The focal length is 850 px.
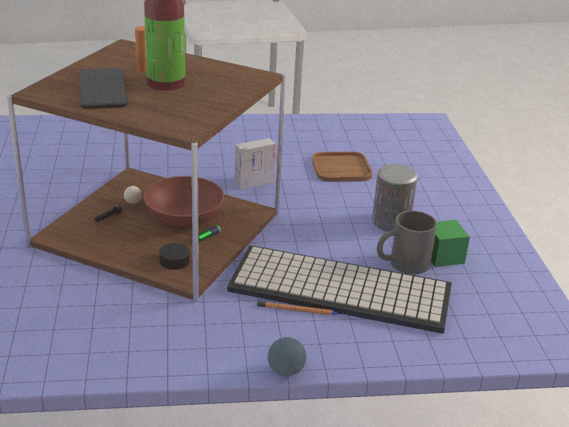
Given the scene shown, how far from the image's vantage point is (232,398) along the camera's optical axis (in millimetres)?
1221

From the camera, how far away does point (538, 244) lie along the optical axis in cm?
281.2

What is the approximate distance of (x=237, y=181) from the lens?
67.03 inches

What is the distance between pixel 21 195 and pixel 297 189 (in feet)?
1.794

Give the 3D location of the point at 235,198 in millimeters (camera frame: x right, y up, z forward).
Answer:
(-96, 28, 1644)

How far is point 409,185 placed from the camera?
60.64 inches

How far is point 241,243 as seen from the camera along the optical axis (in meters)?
1.513

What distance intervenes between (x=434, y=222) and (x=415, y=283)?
11.9 centimetres

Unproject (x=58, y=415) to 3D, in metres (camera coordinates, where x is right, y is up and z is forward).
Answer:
(-0.545, -0.488, 2.047)

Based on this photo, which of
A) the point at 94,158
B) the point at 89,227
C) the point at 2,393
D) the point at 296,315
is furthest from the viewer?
the point at 94,158

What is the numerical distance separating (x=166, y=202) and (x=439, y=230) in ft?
1.670

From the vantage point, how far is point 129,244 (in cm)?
149.2

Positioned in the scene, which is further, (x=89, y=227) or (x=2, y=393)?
(x=89, y=227)

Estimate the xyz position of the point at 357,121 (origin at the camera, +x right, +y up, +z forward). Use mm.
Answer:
(172, 218, 2007)

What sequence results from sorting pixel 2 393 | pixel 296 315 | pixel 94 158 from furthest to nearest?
pixel 94 158 → pixel 296 315 → pixel 2 393

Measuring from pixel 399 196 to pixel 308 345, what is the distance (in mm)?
381

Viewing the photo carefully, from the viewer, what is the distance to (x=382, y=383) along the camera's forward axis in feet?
4.069

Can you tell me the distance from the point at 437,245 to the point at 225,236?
0.376 m

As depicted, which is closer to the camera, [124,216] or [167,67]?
[167,67]

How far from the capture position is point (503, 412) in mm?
2130

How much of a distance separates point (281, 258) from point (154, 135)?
34.5cm

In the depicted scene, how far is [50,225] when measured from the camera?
5.021 ft
